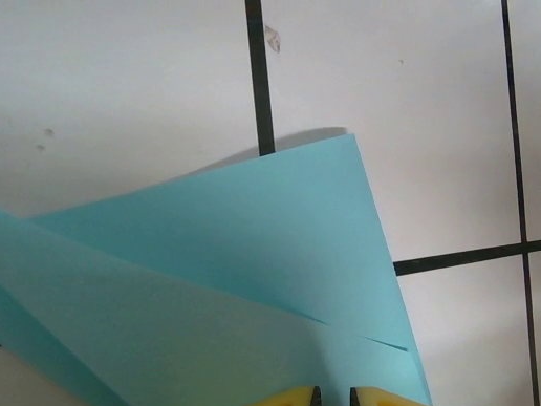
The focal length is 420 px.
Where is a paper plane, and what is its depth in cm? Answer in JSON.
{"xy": [237, 273], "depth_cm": 8.7}
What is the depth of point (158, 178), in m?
0.079
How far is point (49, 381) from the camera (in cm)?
6.8
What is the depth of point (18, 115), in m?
0.067
